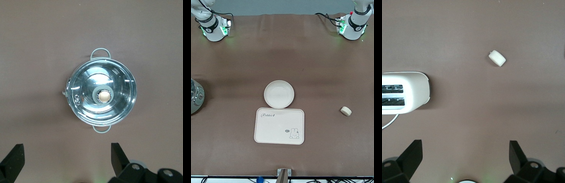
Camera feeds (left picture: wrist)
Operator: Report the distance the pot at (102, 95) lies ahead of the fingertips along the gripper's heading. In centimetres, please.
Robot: 31.3 cm along the approach axis.
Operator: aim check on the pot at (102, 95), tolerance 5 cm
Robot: nope
